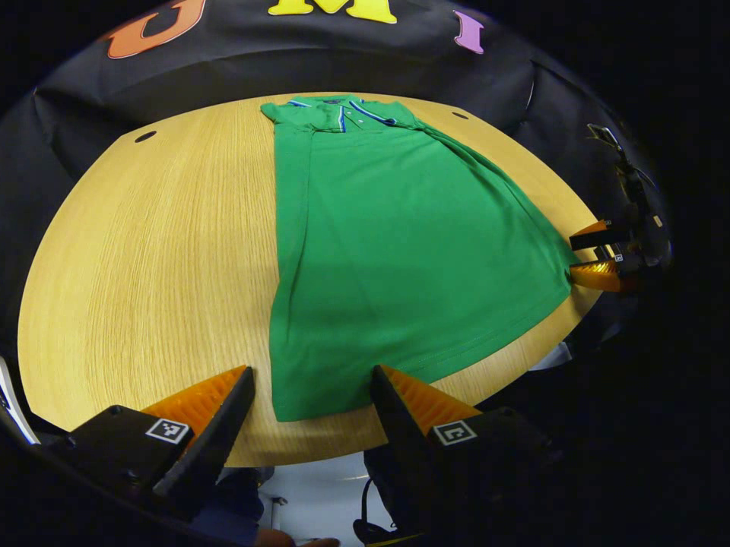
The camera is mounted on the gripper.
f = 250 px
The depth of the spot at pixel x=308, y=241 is 0.178m.
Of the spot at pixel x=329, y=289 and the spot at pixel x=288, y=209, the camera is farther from the spot at pixel x=288, y=209.
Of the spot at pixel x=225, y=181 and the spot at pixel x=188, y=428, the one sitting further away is the spot at pixel x=225, y=181.
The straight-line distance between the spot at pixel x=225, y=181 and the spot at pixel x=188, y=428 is 0.250m.
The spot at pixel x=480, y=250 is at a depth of 0.207m.
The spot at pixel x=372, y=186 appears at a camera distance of 0.227m.
